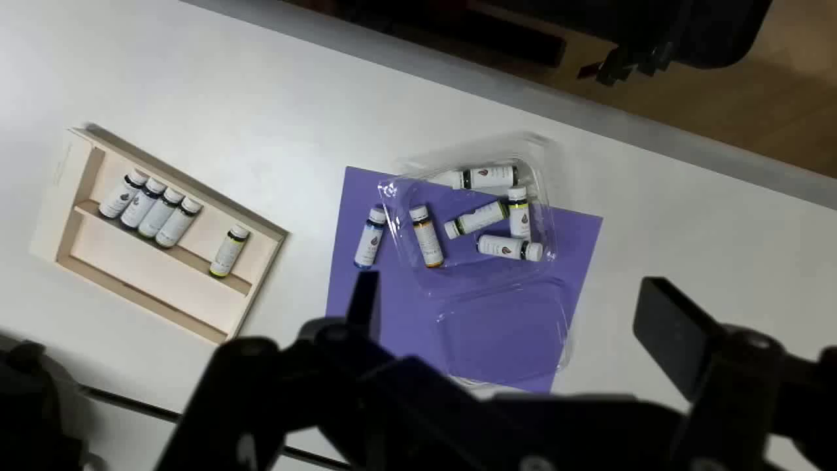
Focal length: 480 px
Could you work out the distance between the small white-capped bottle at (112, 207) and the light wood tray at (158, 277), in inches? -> 4.3 in
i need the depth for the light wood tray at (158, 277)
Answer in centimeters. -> 65.3 cm
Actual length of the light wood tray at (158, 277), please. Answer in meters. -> 0.286 m
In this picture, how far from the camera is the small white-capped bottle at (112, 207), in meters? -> 0.607 m
